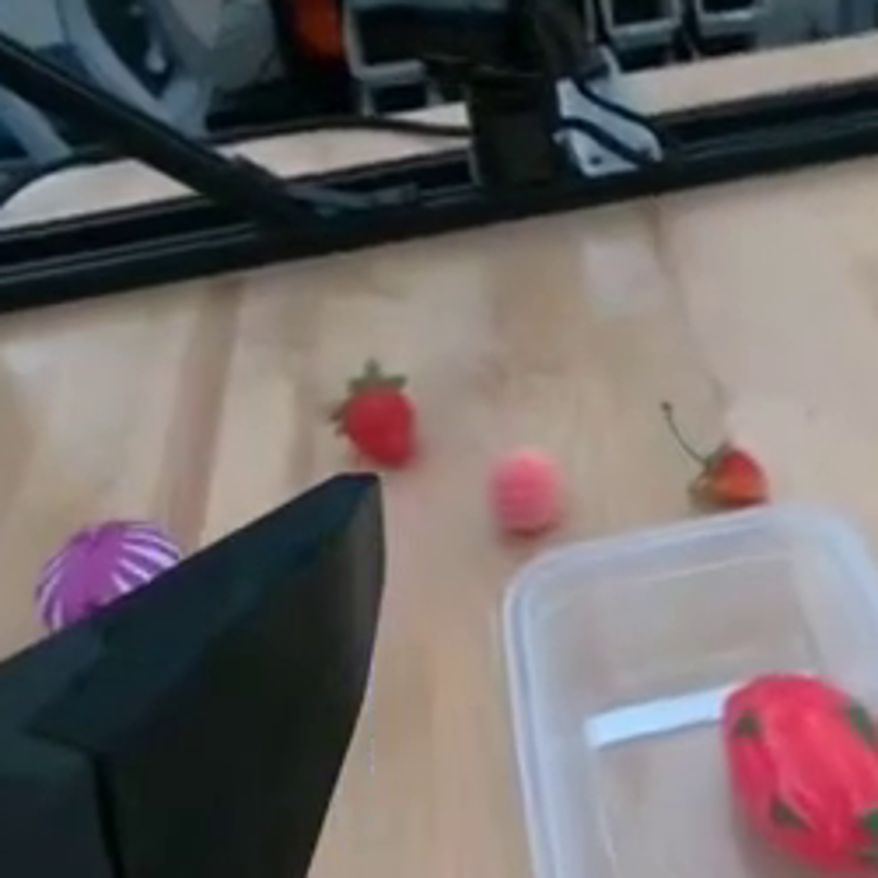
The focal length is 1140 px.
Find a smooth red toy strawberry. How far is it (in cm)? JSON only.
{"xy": [376, 418], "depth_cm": 50.3}
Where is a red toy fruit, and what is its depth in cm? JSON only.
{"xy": [820, 760], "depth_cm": 31.7}
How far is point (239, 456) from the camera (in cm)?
52.9
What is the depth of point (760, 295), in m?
0.590
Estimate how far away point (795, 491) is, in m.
0.470
